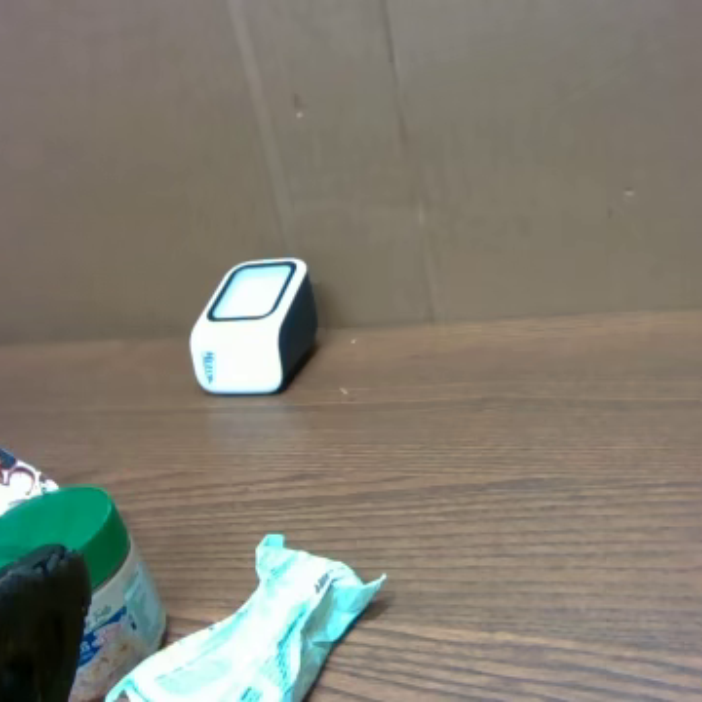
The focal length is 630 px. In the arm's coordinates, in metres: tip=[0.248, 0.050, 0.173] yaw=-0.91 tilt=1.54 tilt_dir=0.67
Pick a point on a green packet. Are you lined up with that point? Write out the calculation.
Green packet: pixel (252, 660)
Spot straight below the gripper: below the image
Offset right in the image ~ -0.097 m
Offset up in the image ~ 0.118 m
Image right, in the arm's axes = (cos(yaw), sin(yaw)) = (cos(-0.91), sin(-0.91)) = (0.614, -0.790)
Image up, in the arm's axes = (-sin(yaw), cos(yaw)) = (0.790, 0.614)
Move = offset right * image right + offset up * image up = -0.097 * (0.614, -0.790) + 0.118 * (0.790, 0.614) = (0.034, 0.149) m
New position = tip + move = (0.248, 0.050) + (0.034, 0.149) = (0.282, 0.199) m
Distance to move = sqrt(0.034**2 + 0.149**2) = 0.153 m
Lined up (within 0.02 m)? 0.153 >= 0.02, so no
